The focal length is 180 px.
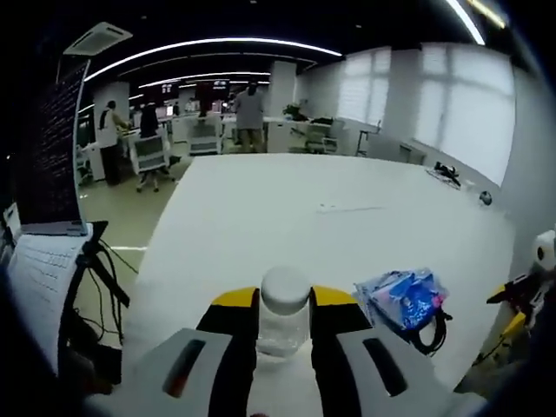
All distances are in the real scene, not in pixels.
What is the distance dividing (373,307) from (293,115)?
367.4 centimetres

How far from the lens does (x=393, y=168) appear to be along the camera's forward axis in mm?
1049

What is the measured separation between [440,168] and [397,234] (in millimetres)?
1523

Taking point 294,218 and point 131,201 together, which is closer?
point 294,218

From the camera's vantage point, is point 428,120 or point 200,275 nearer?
point 200,275

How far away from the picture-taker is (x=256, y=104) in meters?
2.395

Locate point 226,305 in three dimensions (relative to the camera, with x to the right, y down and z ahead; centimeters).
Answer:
(-3.1, 5.2, 8.5)

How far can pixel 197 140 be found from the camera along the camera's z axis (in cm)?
219.6

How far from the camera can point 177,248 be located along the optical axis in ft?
1.174

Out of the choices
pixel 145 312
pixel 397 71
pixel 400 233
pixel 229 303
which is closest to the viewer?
pixel 229 303

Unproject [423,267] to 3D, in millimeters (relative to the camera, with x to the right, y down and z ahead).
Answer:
(347, 147, 347)

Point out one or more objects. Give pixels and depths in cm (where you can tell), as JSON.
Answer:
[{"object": "large white table", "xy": [287, 217], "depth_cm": 49.5}, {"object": "laptop", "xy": [48, 187]}, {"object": "small clear plastic bottle", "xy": [284, 314]}, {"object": "blue printed plastic packet", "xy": [402, 295], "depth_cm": 22.3}, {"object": "coiled black cable", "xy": [432, 330]}]

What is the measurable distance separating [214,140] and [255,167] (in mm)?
1852

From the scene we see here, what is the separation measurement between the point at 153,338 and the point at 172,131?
5537mm

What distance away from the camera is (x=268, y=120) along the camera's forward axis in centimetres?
295.7

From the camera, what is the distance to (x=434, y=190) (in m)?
0.825

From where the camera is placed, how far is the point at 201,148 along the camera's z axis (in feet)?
7.464

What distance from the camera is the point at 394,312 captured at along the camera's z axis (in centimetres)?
21.2
